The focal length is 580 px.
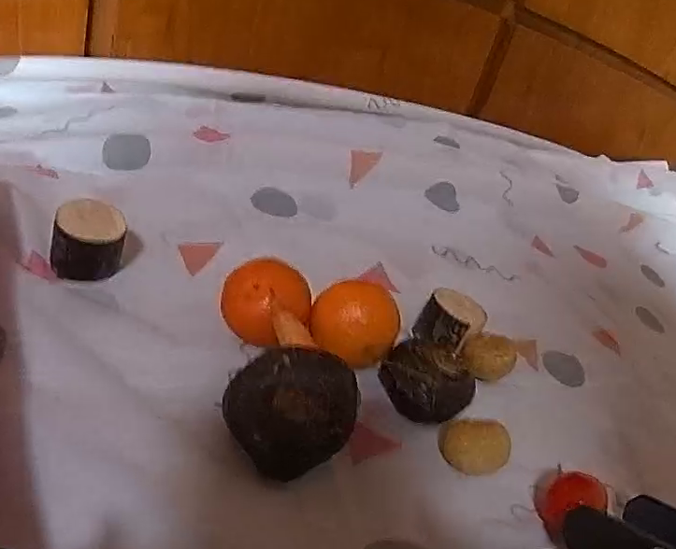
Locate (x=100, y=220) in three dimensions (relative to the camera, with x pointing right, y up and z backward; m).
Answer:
(-0.111, 0.028, -0.255)

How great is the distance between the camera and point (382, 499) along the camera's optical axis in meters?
0.203

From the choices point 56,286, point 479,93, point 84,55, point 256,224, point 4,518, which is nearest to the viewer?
point 4,518

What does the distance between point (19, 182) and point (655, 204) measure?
66.1 cm

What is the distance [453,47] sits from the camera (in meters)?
0.552

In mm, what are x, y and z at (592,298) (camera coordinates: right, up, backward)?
(196, -11, -412)

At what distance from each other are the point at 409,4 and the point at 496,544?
484 mm

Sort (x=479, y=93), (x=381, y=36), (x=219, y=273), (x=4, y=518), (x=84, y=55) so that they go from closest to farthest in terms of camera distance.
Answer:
(x=4, y=518) → (x=219, y=273) → (x=84, y=55) → (x=381, y=36) → (x=479, y=93)

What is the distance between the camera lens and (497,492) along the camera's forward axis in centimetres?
22.3

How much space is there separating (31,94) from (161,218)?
8.26 inches

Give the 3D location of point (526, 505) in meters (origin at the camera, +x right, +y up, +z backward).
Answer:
(0.083, -0.095, -0.222)

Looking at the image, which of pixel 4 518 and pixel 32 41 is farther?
pixel 32 41

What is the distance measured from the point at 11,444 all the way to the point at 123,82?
0.367 metres

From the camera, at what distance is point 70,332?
0.219 m

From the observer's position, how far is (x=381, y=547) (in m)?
0.184

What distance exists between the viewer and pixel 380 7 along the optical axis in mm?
508

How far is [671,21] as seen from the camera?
58.6 centimetres

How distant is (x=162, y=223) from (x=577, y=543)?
262mm

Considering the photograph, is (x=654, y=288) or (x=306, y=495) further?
(x=654, y=288)

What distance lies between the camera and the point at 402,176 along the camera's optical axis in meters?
0.424

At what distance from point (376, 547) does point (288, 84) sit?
0.429 metres

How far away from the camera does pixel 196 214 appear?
33.1 cm

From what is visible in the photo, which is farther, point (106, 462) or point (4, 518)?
point (106, 462)
